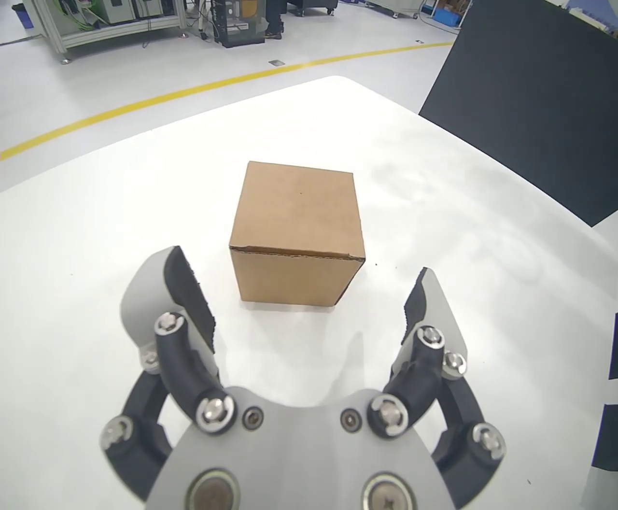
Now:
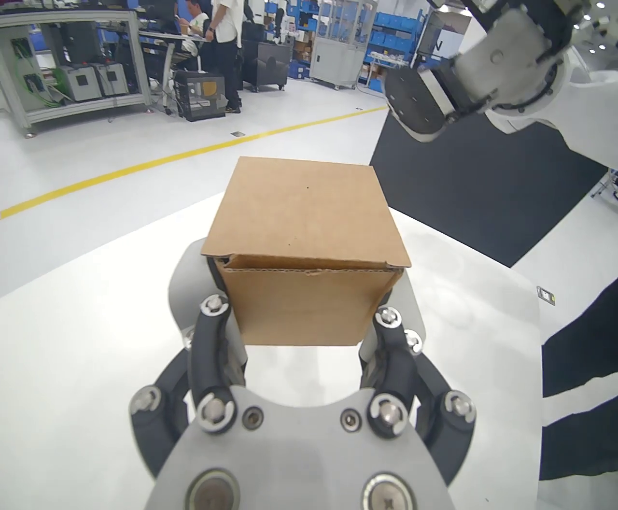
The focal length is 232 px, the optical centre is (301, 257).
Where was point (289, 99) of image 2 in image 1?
[339, 26]
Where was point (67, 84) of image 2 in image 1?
[101, 5]
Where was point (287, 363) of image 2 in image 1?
hidden
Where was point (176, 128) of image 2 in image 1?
[211, 55]
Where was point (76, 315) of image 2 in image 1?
[76, 211]
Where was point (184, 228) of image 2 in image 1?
[201, 132]
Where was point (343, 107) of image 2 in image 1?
[400, 39]
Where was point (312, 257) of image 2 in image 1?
moved
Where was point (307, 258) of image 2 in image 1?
moved
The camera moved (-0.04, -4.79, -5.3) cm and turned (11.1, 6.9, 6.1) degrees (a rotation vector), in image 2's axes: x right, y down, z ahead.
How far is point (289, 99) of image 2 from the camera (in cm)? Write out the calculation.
Same point in image 1: (339, 26)
Lens distortion: too large to triangulate
Depth by eye ≈ 370.0 cm
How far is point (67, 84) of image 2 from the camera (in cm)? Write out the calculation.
Same point in image 1: (101, 5)
Lens distortion: too large to triangulate
Depth by eye ≈ 178.9 cm
